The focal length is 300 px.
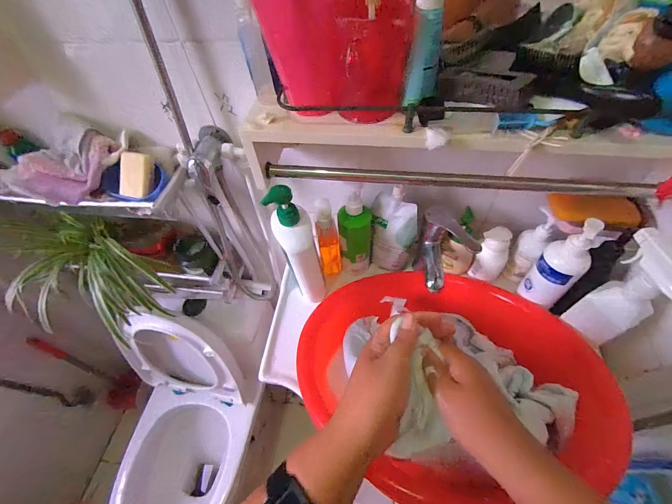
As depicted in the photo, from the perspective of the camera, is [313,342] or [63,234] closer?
[313,342]

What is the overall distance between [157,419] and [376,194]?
0.95 metres

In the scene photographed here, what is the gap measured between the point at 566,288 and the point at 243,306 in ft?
2.46

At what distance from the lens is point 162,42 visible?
39.6 centimetres

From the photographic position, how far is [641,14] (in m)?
0.30

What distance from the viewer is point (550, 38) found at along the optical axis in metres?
0.37

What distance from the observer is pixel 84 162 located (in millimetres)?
501

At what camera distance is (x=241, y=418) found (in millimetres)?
917

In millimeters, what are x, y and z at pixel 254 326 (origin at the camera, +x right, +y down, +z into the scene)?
(-238, 218, 884)

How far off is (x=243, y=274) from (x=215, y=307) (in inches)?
5.34

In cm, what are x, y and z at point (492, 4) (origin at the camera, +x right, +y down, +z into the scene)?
(34.4, -54.6, 66.9)

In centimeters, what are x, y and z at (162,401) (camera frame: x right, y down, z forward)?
(-54.8, 47.3, 96.0)

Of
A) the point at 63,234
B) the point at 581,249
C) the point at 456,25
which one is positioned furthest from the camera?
the point at 456,25

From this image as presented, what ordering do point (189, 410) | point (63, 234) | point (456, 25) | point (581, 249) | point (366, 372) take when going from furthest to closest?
point (189, 410), point (456, 25), point (63, 234), point (581, 249), point (366, 372)

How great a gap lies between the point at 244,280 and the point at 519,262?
0.64m

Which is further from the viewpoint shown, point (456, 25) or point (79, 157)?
point (456, 25)

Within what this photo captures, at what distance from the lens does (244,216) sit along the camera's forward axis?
650mm

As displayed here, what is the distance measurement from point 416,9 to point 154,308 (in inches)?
27.10

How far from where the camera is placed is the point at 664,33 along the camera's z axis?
0.871ft

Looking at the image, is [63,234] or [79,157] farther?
[63,234]

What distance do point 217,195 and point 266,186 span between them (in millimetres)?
196

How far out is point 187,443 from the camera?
1.02 metres

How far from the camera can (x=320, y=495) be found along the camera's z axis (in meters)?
0.23
